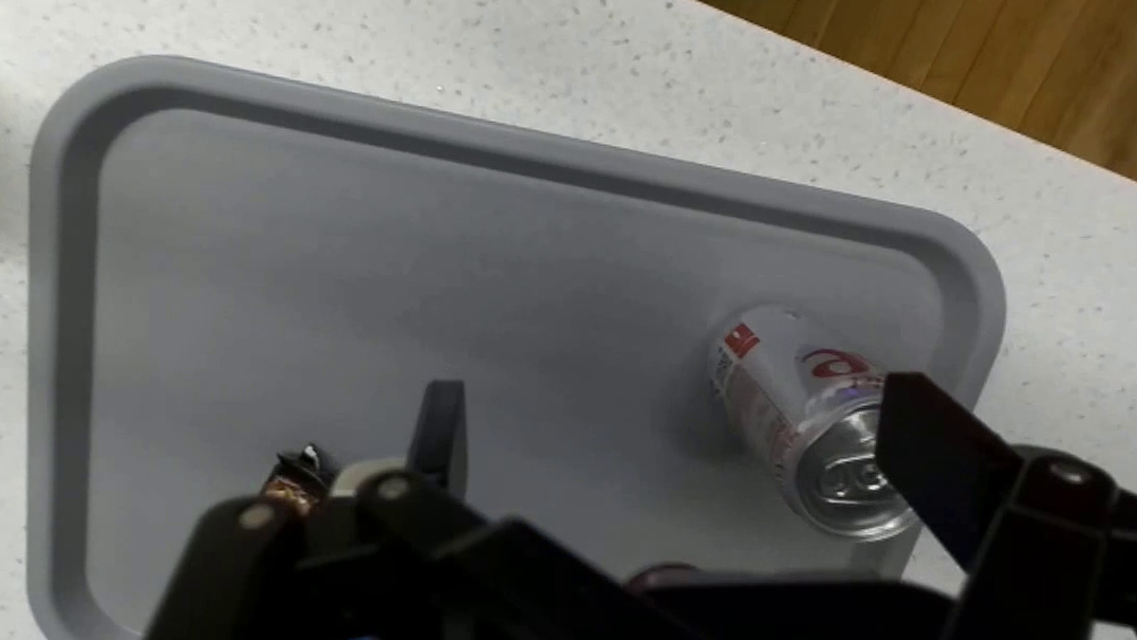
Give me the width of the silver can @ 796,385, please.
0.05 metres
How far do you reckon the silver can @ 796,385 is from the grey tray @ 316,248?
0.20 metres
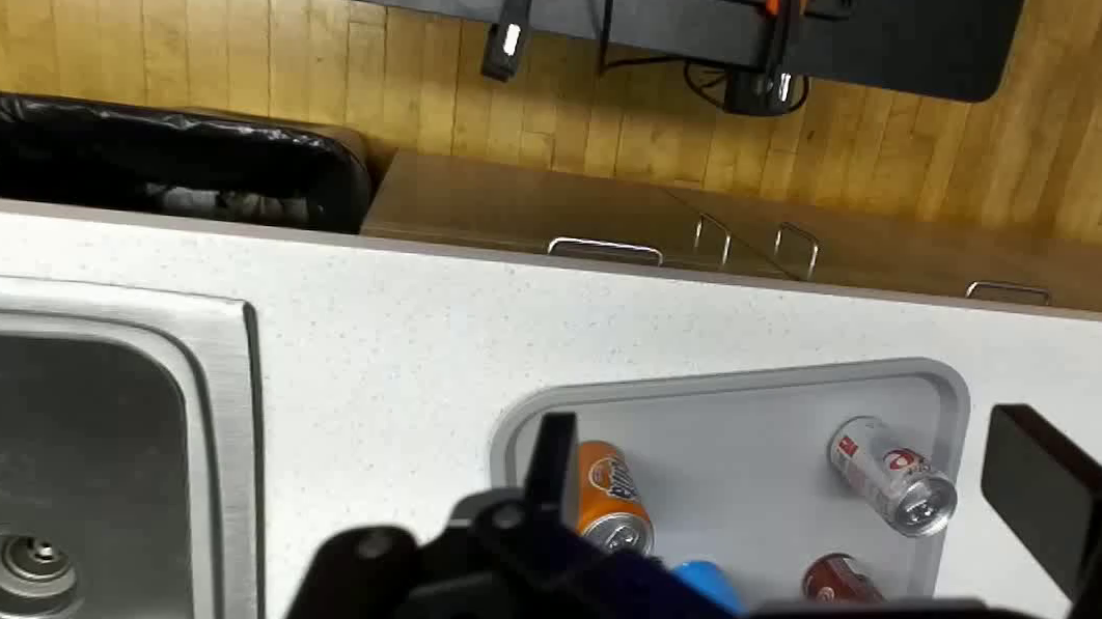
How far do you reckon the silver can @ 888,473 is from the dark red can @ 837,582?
0.15 metres
